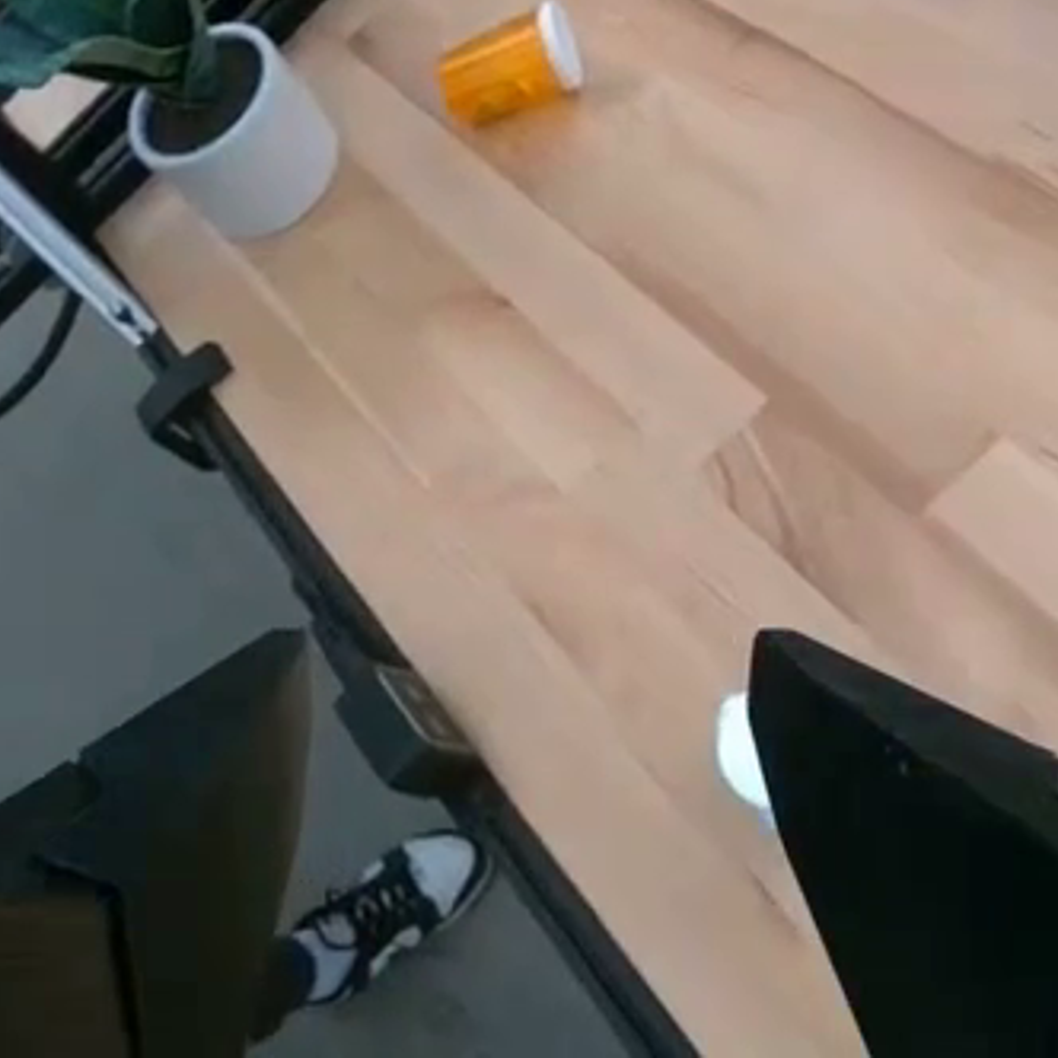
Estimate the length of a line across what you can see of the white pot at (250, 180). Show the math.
Physical span ≈ 9.0 cm
Edges: (179, 190), (302, 84)
Span in pixels = √((302 − 179)² + (190 − 84)²) = 162 px
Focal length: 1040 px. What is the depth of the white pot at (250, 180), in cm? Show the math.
Depth = focal length × physical span ÷ span in pixels = 1040 × 9.0 ÷ 162 = 57.8 cm
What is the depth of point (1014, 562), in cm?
38.2
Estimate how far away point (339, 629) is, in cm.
47.6
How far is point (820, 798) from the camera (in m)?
0.090
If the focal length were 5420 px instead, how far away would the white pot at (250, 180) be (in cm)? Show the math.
Depth = focal length × physical span ÷ span in pixels = 5420 × 9.0 ÷ 162 = 301.1 cm
